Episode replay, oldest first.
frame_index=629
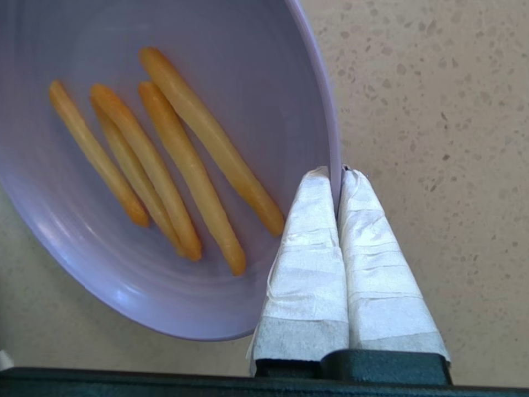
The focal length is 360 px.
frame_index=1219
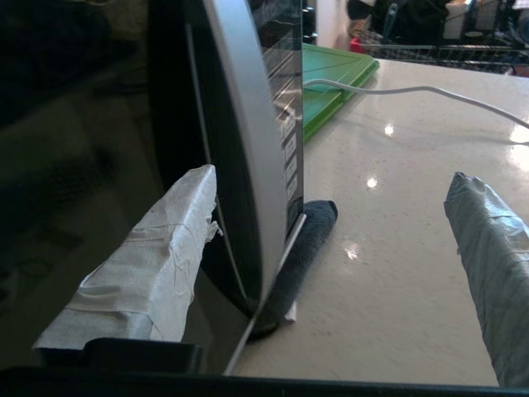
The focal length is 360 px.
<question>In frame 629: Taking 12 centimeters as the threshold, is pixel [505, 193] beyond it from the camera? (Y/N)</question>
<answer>Y</answer>
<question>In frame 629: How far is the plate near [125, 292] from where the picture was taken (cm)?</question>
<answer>roughly 21.6 centimeters</answer>
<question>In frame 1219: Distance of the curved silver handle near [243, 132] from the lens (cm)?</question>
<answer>roughly 15.9 centimeters</answer>
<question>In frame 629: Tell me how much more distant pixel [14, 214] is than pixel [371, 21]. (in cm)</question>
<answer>roughly 7.6 centimeters</answer>
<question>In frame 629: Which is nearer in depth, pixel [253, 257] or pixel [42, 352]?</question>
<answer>pixel [253, 257]</answer>
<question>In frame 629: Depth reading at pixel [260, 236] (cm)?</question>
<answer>roughly 19.0 centimeters</answer>
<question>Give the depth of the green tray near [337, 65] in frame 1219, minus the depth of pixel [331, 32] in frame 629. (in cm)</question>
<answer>53.1 centimeters</answer>
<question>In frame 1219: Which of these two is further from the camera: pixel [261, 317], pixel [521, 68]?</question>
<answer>pixel [521, 68]</answer>
